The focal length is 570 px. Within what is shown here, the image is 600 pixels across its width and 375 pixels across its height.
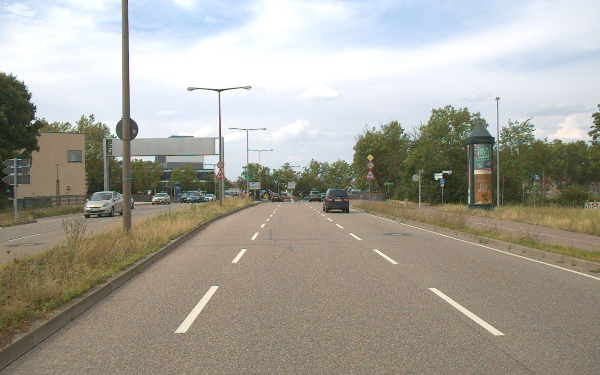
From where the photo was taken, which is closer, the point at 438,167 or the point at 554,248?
the point at 554,248

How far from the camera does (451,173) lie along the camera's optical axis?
62845mm

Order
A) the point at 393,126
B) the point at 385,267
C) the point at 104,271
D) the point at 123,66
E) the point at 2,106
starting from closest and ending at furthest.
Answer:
1. the point at 104,271
2. the point at 385,267
3. the point at 123,66
4. the point at 2,106
5. the point at 393,126

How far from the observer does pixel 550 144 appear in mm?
60765

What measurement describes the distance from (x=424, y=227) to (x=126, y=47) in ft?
49.8

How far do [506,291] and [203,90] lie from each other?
44.2 metres

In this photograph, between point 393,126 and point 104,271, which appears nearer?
point 104,271

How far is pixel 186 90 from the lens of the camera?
49.8 m

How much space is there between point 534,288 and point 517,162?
182 ft

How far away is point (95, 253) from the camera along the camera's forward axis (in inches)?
408

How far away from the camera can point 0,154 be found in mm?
45894

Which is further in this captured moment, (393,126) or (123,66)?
(393,126)

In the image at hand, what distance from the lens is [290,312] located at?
7246mm

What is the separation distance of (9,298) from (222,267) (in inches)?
219

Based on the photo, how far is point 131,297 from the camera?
26.5ft

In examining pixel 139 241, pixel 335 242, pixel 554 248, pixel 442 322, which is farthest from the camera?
pixel 335 242

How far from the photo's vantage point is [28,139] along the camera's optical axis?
50666 millimetres

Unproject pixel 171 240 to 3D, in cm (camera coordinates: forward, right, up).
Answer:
(1543, -350, -139)

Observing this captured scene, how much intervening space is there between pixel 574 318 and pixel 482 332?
169cm

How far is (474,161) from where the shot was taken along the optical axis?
34.1m

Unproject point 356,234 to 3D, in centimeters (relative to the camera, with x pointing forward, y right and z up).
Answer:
(2015, 199, -160)

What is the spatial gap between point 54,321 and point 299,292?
3.65m

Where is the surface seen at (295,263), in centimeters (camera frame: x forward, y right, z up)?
(1206, -9, -154)
